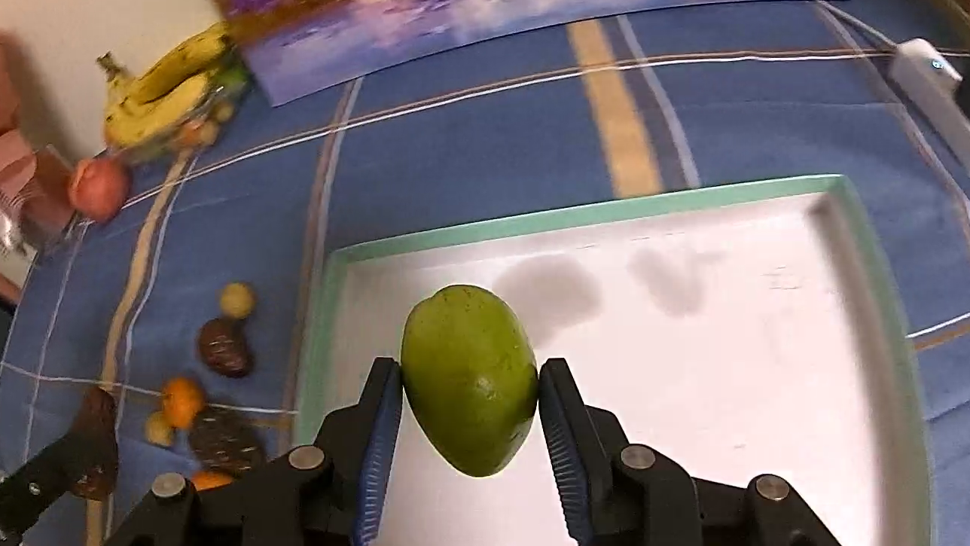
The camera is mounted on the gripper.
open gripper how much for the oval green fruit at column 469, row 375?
About 0.033 m, judging by the image.
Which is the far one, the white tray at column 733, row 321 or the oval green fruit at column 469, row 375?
The white tray, it's more distant.
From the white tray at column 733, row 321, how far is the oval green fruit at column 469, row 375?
approx 0.159 m
